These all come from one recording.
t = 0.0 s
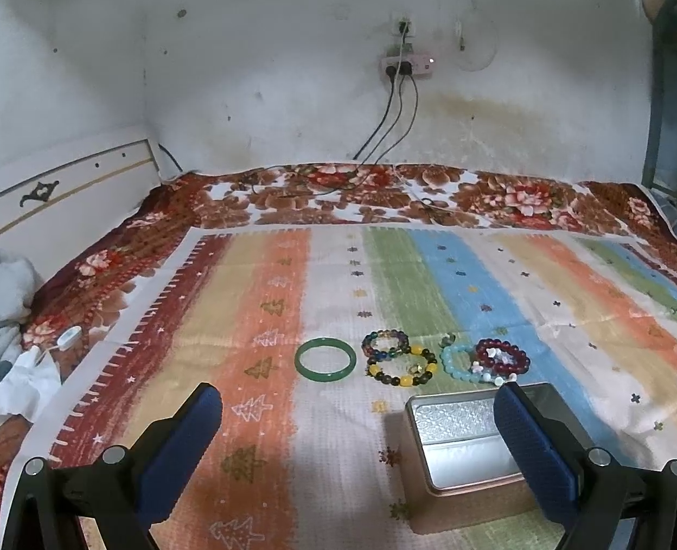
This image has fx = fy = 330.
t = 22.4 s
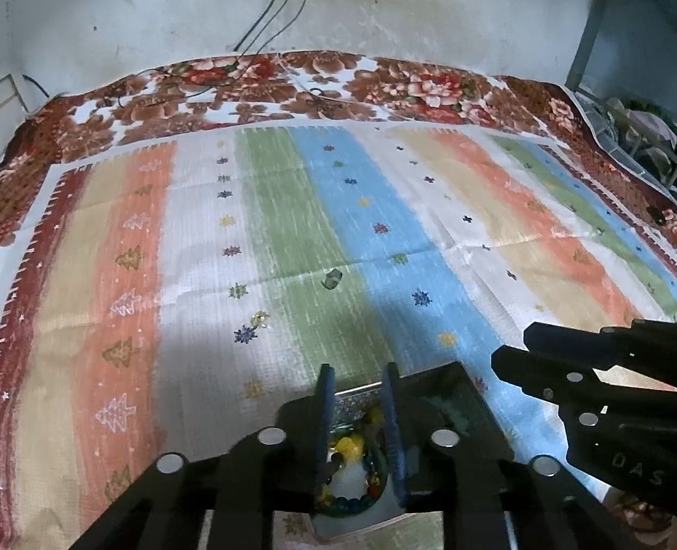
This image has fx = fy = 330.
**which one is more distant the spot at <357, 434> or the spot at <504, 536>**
the spot at <357, 434>

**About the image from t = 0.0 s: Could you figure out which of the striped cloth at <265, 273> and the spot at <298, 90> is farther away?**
the spot at <298, 90>

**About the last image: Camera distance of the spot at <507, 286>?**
388 mm

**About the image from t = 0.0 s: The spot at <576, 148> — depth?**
1046 mm

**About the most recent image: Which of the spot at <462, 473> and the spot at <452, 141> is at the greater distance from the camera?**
the spot at <452, 141>

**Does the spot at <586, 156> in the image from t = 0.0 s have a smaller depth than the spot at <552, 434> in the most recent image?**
no

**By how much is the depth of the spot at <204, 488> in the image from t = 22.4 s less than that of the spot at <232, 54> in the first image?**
938 mm

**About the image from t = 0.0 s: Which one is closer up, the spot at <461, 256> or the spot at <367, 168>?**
the spot at <461, 256>

